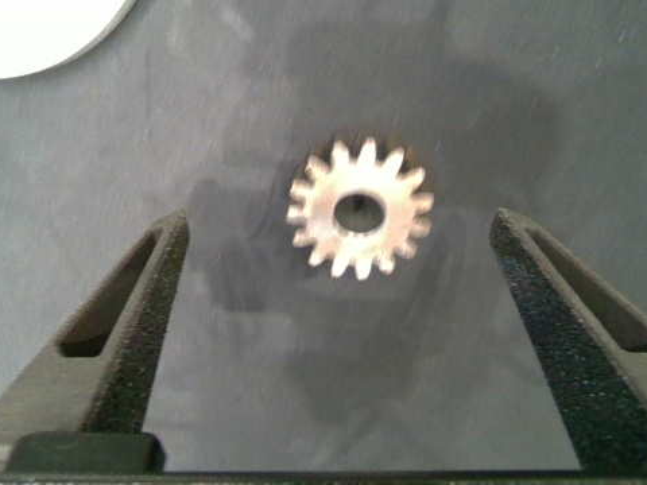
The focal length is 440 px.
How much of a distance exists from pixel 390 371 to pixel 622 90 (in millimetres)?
128

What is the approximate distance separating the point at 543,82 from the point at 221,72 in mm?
97

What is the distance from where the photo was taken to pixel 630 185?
146mm

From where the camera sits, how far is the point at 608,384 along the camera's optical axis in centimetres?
7.8

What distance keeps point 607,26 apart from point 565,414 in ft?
0.344

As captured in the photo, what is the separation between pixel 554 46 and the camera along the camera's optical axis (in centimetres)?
12.8

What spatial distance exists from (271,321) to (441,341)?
69mm

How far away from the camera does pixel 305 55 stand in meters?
0.132

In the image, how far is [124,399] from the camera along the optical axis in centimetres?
7.7

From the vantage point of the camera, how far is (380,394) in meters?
0.195

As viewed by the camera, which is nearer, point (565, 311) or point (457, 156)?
point (565, 311)

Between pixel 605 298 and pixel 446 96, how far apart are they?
0.073 m

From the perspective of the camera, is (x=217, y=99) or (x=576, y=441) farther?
(x=217, y=99)

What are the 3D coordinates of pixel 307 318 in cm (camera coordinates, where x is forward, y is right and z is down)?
(17.8, -0.7, 3.1)

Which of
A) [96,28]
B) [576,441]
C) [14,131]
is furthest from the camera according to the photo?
[14,131]

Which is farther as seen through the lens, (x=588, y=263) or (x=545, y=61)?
(x=588, y=263)

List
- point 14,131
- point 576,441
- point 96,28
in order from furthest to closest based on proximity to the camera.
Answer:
1. point 14,131
2. point 96,28
3. point 576,441

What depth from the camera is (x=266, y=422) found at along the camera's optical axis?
0.679ft

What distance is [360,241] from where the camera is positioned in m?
0.135

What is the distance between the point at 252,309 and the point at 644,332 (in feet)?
0.423

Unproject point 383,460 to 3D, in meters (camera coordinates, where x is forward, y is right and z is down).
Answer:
(0.215, 0.029, 0.106)

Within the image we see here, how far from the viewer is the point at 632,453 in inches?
2.85

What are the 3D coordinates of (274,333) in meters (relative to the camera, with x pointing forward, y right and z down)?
(0.182, -0.021, 0.038)
